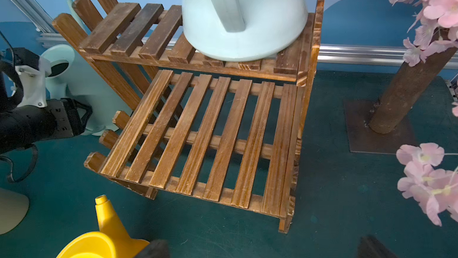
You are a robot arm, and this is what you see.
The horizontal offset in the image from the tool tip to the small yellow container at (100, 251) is 22cm to the left.
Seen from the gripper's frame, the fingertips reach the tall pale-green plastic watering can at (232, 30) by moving 2cm to the left, 9cm up and 14cm forward.
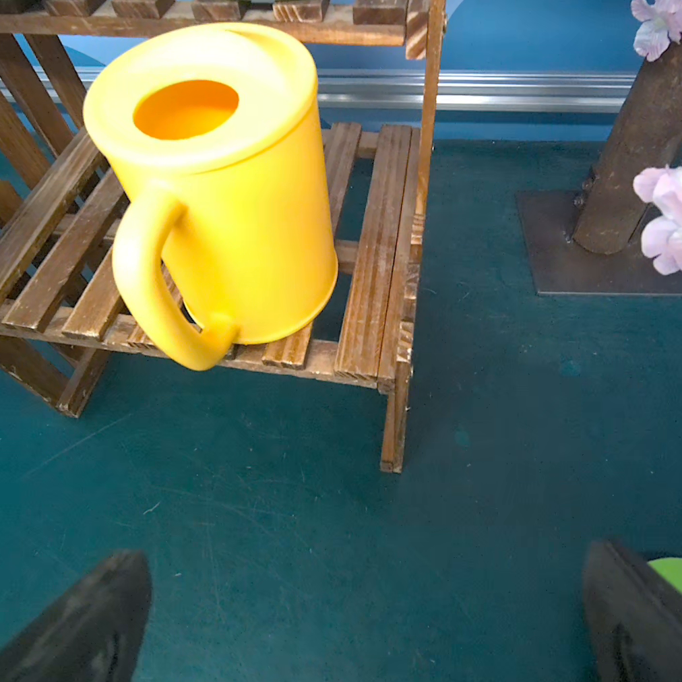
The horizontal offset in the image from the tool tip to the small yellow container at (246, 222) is 5cm to the left.
